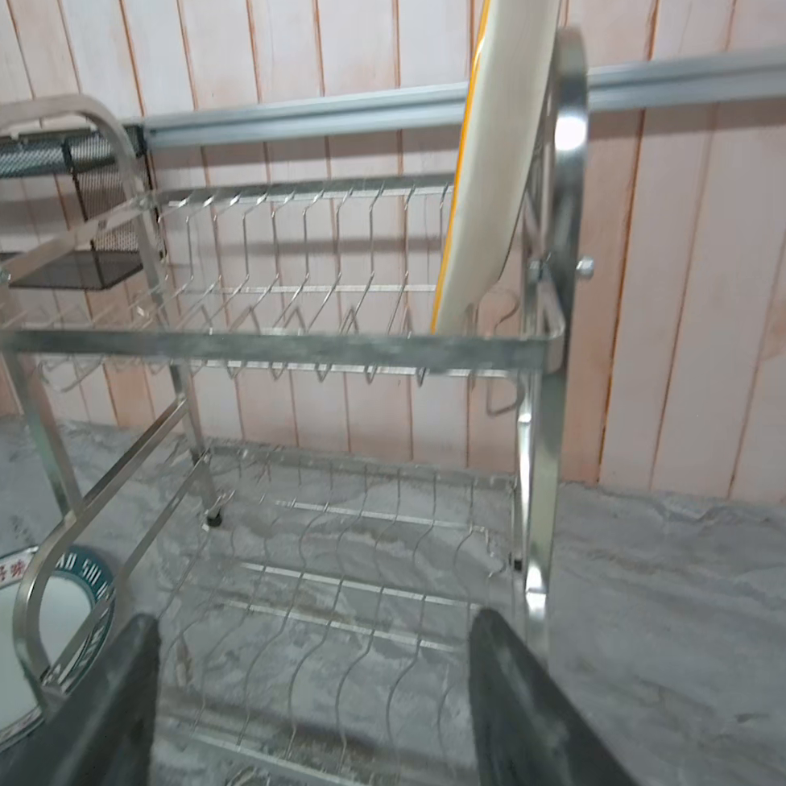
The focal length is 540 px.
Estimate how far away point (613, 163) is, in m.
0.490
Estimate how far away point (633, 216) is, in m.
0.500
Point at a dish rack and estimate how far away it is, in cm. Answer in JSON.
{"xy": [336, 571], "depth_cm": 52.5}
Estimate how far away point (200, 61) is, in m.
0.561
